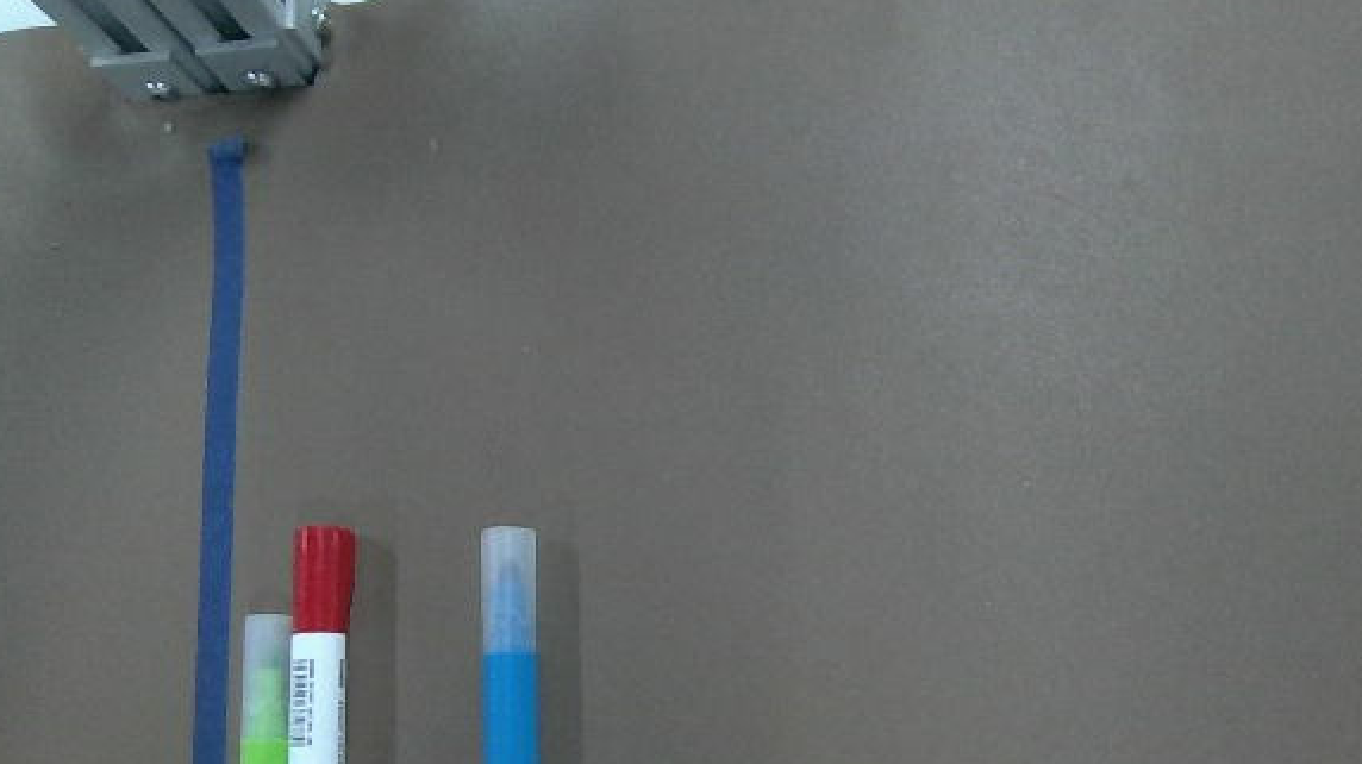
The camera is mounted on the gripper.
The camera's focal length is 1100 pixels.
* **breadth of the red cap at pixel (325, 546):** 1.6 centimeters
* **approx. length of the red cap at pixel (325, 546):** 3.0 centimeters
